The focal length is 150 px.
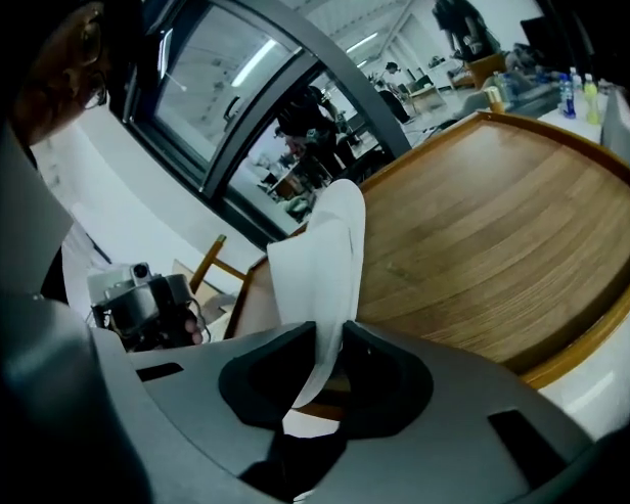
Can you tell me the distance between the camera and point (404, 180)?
19.4cm

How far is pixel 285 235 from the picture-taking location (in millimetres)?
1164

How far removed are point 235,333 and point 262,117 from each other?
736mm

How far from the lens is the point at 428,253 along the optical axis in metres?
0.12

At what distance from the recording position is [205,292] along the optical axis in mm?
995

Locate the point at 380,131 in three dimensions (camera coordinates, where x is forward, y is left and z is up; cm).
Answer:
(43.5, -23.0, 43.0)

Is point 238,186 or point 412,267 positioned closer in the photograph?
point 412,267

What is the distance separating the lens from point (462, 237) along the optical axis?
0.330 ft

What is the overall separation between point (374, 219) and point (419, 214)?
0.198ft

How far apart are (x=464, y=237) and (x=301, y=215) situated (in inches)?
62.08

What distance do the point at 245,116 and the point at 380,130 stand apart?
0.53 metres

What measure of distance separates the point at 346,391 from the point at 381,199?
235mm

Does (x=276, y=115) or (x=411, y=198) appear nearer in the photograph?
(x=411, y=198)

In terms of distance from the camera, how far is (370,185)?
238 millimetres

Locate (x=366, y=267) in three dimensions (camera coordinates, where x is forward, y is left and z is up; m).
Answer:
(0.162, -0.056, -0.017)

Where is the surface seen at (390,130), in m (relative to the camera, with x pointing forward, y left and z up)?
(0.424, -0.262, 0.433)

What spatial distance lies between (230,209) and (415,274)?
3.364 feet

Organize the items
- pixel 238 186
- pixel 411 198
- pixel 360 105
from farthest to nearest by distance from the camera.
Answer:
pixel 238 186, pixel 360 105, pixel 411 198

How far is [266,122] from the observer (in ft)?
1.83

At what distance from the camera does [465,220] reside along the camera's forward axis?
104 millimetres

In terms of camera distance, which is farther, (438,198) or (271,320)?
(271,320)

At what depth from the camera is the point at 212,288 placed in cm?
99.0

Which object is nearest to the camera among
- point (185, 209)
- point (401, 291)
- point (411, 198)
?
point (401, 291)
